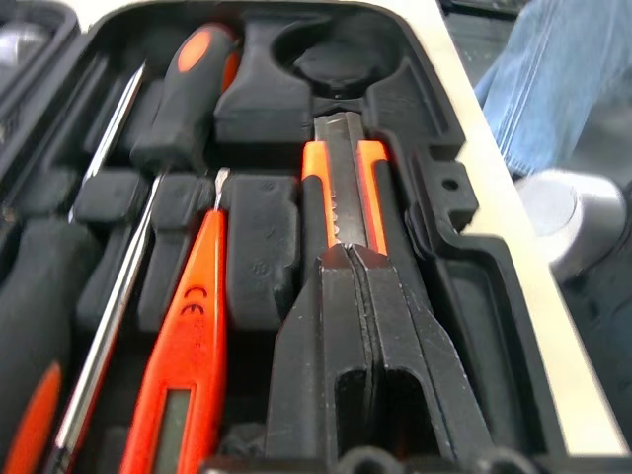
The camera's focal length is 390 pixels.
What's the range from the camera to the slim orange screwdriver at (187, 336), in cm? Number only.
8.9
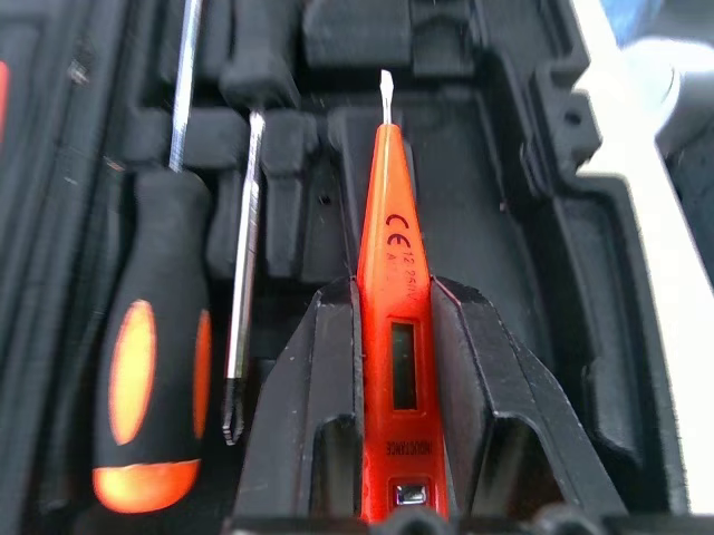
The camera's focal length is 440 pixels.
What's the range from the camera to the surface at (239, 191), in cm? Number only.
12.0
